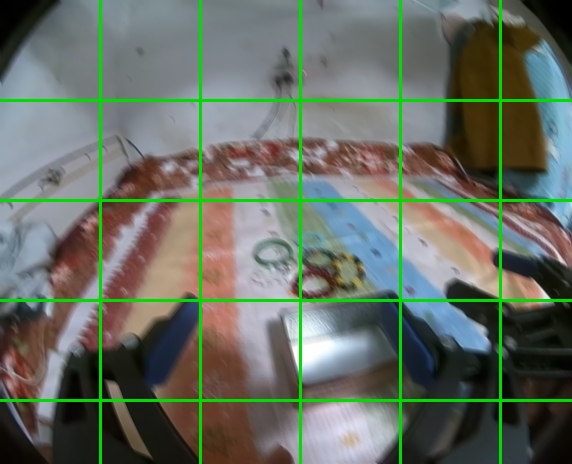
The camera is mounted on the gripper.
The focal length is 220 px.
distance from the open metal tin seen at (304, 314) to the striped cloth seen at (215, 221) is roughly 38 centimeters
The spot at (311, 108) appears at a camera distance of 105 centimeters.
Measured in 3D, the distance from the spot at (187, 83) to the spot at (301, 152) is 74 centimeters.
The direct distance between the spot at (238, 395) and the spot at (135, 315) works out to 21 centimeters.
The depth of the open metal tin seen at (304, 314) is 23 centimeters.
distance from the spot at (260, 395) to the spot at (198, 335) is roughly 12 centimeters
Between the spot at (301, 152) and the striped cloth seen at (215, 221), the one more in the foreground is the striped cloth seen at (215, 221).
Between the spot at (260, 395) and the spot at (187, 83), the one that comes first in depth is the spot at (260, 395).
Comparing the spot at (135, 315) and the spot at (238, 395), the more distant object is the spot at (135, 315).
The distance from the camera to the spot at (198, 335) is 25 centimeters.
